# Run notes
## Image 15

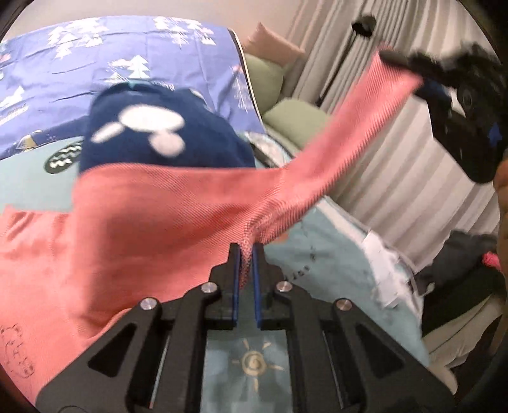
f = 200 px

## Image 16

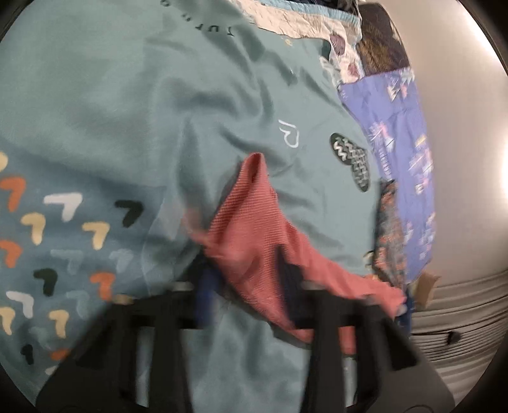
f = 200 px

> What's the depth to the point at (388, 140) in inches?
27.6
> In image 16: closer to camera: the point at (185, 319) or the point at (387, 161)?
point at (185, 319)
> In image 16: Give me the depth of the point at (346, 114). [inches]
17.2
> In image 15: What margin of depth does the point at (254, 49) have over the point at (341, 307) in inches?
32.8
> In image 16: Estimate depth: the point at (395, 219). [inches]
14.2
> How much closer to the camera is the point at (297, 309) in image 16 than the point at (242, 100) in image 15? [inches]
29.6
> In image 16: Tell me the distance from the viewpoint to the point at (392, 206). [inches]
14.4
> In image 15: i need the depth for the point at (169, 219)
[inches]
4.7
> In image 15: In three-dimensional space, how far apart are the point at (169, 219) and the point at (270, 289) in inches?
3.1
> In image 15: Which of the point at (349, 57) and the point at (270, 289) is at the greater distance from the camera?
point at (349, 57)
